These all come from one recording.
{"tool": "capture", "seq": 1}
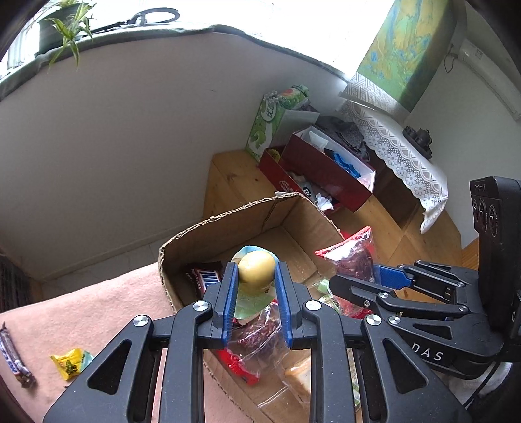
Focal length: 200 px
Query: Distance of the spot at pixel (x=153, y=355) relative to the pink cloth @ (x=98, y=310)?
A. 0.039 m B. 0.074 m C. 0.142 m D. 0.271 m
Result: C. 0.142 m
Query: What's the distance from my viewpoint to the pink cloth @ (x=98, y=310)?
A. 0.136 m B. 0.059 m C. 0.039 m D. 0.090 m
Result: A. 0.136 m
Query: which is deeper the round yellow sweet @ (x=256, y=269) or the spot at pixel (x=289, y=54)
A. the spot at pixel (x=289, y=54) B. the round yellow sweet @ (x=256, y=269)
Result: A. the spot at pixel (x=289, y=54)
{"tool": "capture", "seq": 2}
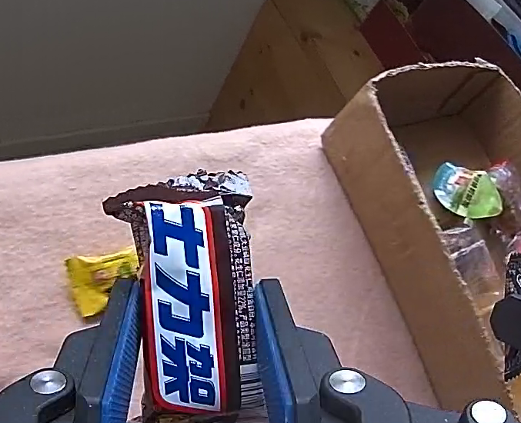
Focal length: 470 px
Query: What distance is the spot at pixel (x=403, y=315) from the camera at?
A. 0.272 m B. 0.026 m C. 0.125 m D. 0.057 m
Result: A. 0.272 m
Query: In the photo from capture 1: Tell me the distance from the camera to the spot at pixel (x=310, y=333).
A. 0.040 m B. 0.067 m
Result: B. 0.067 m
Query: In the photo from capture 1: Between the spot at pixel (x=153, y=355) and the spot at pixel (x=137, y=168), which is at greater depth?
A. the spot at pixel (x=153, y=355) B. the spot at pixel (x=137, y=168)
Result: B. the spot at pixel (x=137, y=168)
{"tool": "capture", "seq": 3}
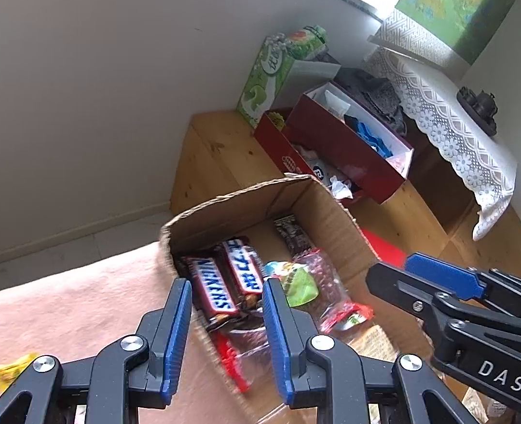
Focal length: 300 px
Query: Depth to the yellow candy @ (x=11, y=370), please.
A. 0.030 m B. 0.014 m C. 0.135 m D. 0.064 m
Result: C. 0.135 m
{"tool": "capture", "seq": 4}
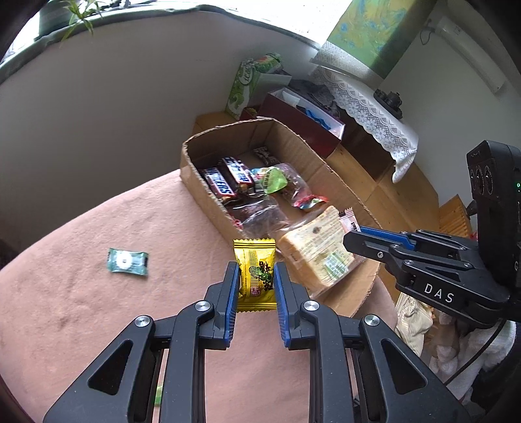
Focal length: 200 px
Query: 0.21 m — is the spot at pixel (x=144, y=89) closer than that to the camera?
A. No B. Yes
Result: A. No
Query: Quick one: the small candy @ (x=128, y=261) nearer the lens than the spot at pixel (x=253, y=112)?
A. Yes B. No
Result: A. Yes
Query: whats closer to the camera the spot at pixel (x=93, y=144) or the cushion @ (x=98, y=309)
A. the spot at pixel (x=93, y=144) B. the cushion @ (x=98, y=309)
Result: B. the cushion @ (x=98, y=309)
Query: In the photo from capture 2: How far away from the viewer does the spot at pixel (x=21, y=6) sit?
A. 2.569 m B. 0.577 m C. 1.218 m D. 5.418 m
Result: B. 0.577 m
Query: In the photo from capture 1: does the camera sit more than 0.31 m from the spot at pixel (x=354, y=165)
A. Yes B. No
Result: A. Yes
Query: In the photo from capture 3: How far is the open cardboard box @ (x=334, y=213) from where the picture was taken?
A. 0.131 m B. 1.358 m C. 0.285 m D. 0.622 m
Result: C. 0.285 m
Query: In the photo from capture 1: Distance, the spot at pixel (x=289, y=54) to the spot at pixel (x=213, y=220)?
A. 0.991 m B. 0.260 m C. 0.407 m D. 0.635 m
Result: D. 0.635 m
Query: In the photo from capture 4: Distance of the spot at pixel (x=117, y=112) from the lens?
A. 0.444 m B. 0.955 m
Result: A. 0.444 m
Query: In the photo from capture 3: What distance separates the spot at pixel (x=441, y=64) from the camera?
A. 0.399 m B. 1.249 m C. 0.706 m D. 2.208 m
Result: B. 1.249 m
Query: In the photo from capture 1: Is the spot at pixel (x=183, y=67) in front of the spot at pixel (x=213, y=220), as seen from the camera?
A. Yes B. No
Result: B. No
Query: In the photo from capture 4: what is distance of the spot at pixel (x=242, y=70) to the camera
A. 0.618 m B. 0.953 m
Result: A. 0.618 m
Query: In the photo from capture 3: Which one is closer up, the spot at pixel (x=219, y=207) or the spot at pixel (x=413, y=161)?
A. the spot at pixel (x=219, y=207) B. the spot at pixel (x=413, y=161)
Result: A. the spot at pixel (x=219, y=207)
